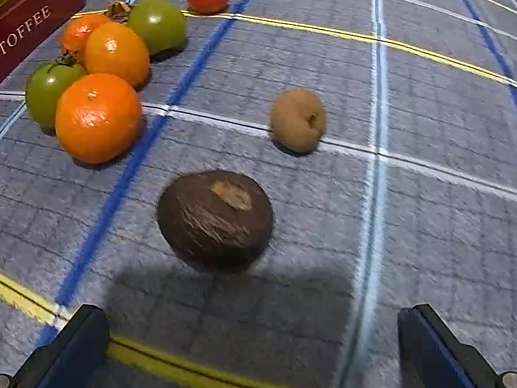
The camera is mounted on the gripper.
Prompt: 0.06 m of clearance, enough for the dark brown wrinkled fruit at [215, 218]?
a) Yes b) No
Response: a

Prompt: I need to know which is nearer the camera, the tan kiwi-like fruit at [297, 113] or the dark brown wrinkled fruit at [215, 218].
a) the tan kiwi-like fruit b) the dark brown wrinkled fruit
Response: b

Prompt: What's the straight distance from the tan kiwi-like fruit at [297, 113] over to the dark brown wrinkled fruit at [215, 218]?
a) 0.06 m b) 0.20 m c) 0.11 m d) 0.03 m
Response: a

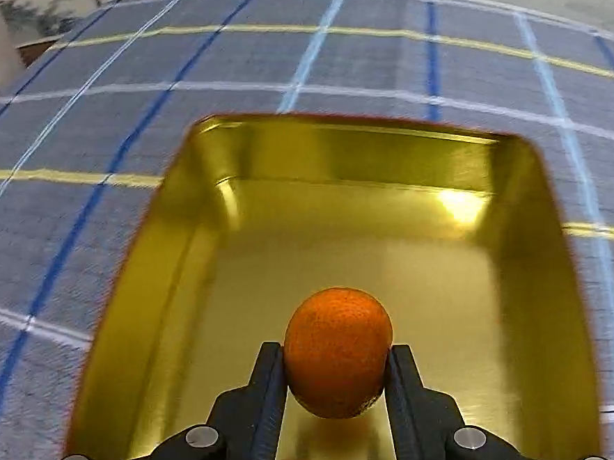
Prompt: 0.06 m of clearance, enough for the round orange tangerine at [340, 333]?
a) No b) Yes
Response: b

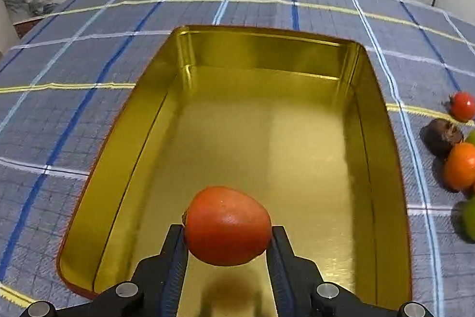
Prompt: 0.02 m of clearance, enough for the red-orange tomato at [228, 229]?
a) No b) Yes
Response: a

